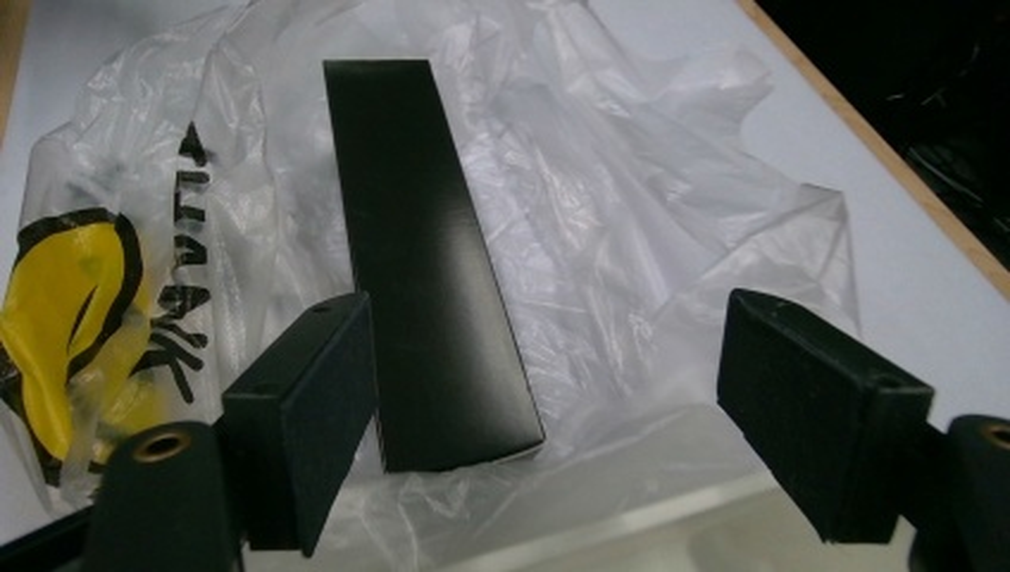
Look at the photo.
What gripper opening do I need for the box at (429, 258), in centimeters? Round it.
5 cm
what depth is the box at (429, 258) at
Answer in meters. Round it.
0.18 m
